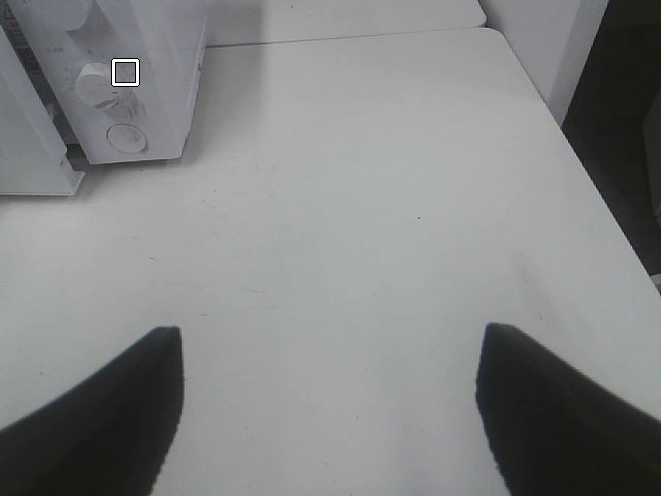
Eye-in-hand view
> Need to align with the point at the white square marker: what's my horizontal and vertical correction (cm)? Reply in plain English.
That's 16.9 cm to the left and 3.8 cm up.
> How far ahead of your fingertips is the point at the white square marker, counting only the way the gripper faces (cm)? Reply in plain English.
37.0 cm in the pointing direction.
